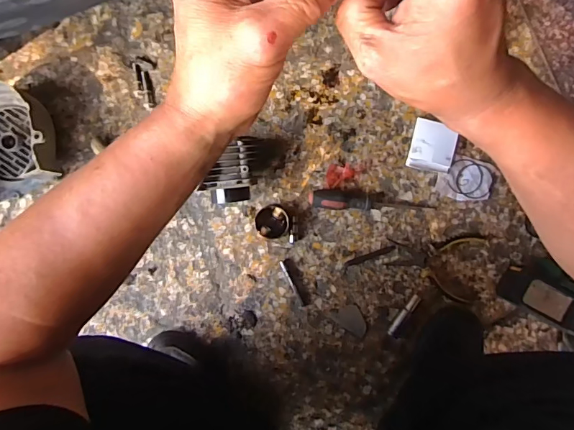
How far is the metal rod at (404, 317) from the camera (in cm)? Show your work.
Edge pixels: (417, 294), (390, 336)
Real size across the line of sight ≈ 7.9 cm
Size in the image = √((417 - 390)² + (336 - 294)²) = 50 px
Focal length ≈ 420 px
Distance from the camera = focal length · real size / size in the image = 420 · 7.9 / 50 = 66.4 cm
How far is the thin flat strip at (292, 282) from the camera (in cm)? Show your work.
Edge pixels: (282, 260), (302, 306)
Real size across the line of sight ≈ 8.0 cm
Size in the image = √((302 - 282)² + (306 - 260)²) = 50 px
Distance from the camera = focal length · real size / size in the image = 420 · 8.0 / 50 = 67.2 cm
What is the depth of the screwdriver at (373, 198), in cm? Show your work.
Edge pixels: (311, 205), (432, 206)
Real size across the line of sight ≈ 18.9 cm
Size in the image = √((432 - 311)² + (206 - 205)²) = 121 px
Distance from the camera = focal length · real size / size in the image = 420 · 18.9 / 121 = 65.6 cm
